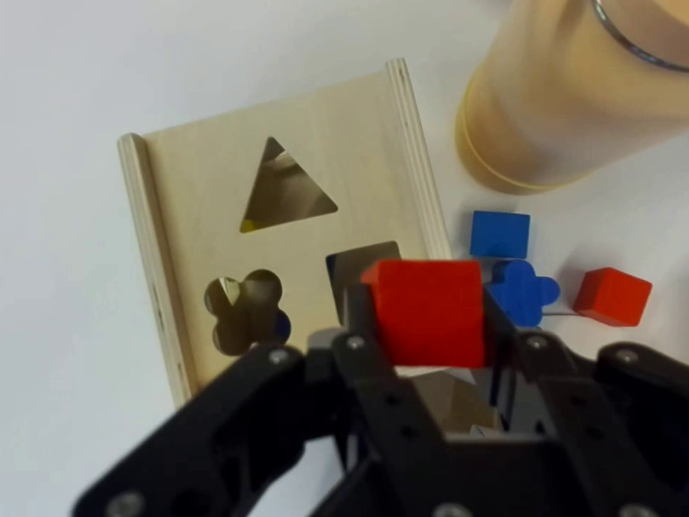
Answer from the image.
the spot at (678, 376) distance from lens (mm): 115
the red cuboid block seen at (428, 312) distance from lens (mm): 149
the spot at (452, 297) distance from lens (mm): 150
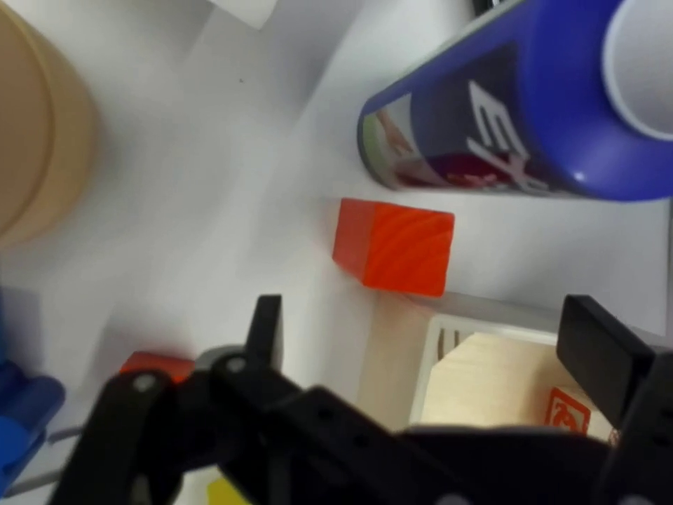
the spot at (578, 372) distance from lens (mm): 149
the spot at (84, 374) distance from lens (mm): 217
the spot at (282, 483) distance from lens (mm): 99
